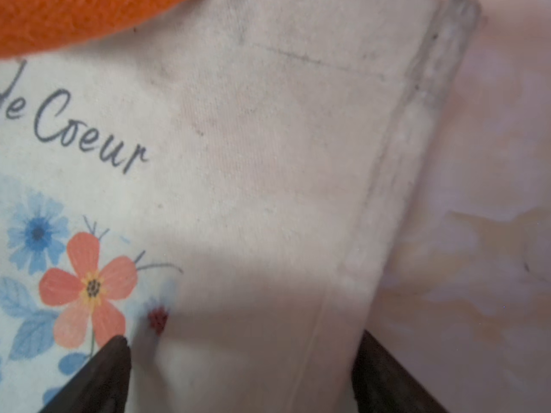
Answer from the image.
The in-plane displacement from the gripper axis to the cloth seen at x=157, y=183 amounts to 3.0 centimeters left and 4.4 centimeters up.
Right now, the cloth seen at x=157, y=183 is 6.0 centimeters from the gripper tips.
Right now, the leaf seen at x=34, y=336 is 8.1 centimeters from the gripper tips.
